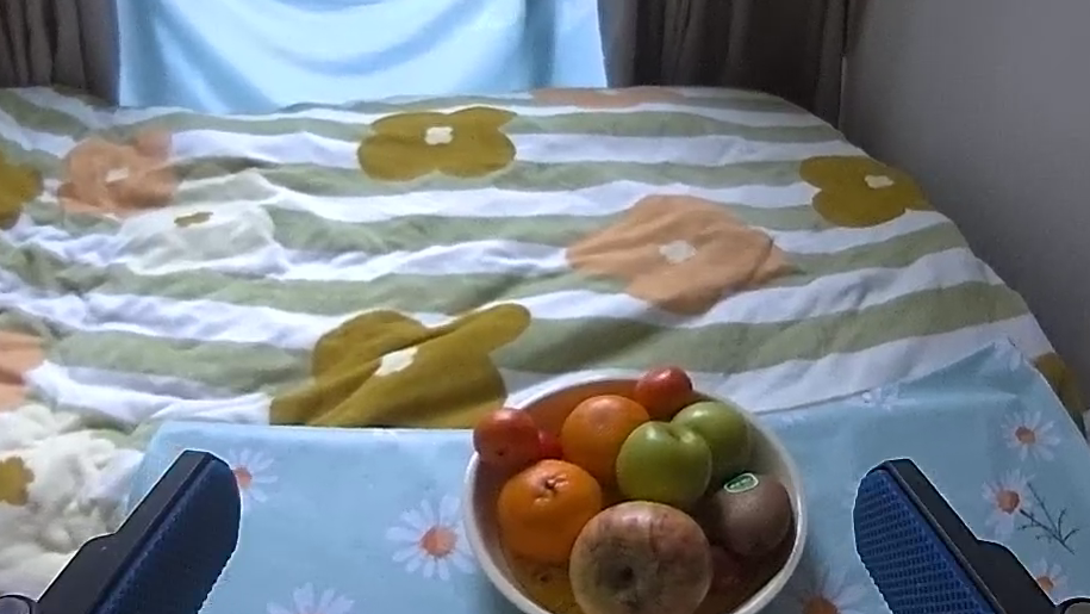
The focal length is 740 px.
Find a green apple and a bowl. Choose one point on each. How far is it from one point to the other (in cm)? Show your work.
Green apple: at (664, 465), depth ~ 38.0 cm
Bowl: at (485, 534), depth ~ 38.8 cm
Offset across the image ~ 10.6 cm
Depth offset = 38.8 - 38.0 = 0.8 cm
Total distance = sqrt(offset across the image**2 + depth offset**2) = sqrt(10.6**2 + 0.8**2) = 10.6 cm
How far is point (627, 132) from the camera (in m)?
1.26
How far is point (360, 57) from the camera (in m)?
1.59
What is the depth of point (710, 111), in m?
1.36
